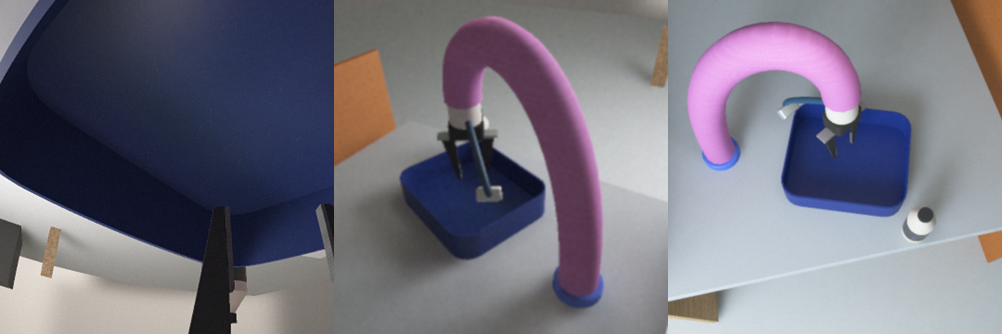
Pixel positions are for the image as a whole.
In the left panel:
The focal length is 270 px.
### The bin on the left side of the tool? (Y/N)
Y

### How far should I advance the hand so its fingertips are level with the bin? Measure in cm.
7.7 cm

